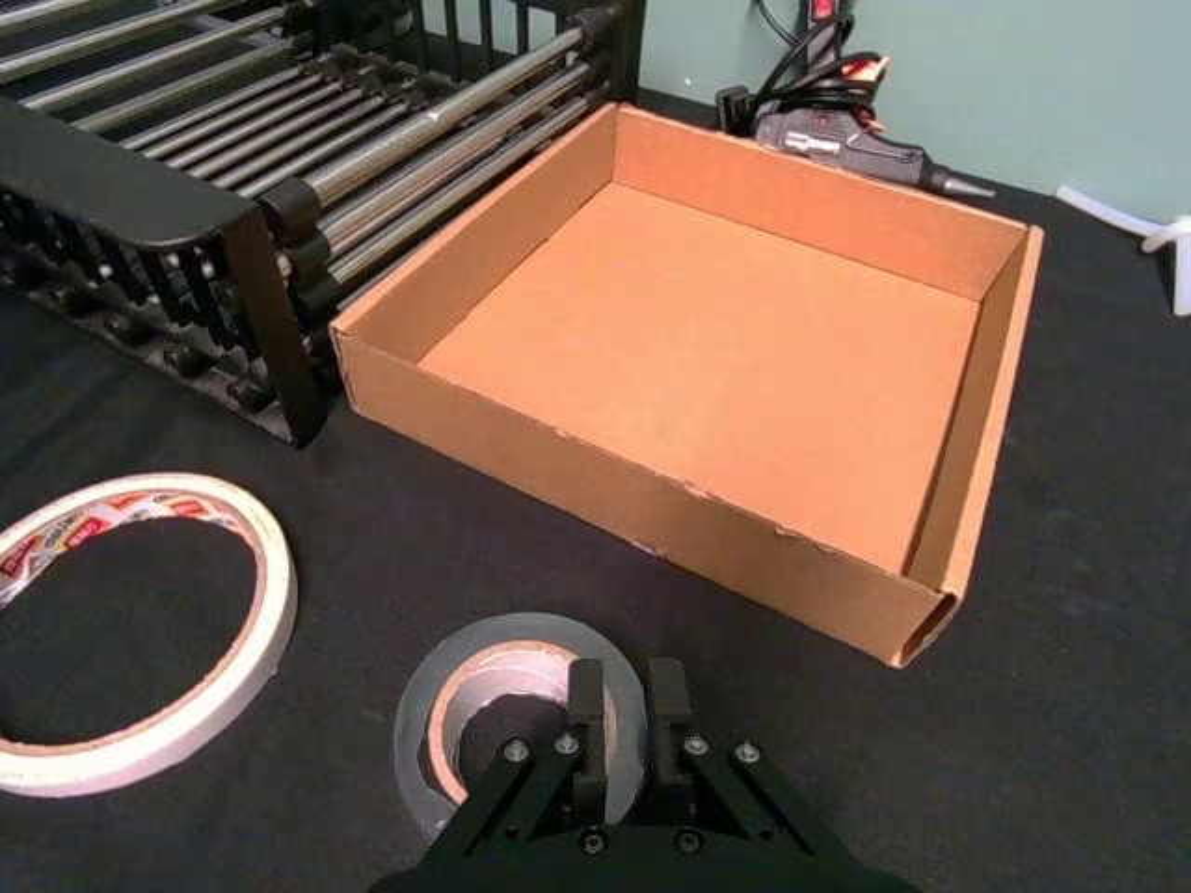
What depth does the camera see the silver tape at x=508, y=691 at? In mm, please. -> 193 mm
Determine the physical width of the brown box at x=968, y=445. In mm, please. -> 204 mm
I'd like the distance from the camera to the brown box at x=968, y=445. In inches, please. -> 9.1 in
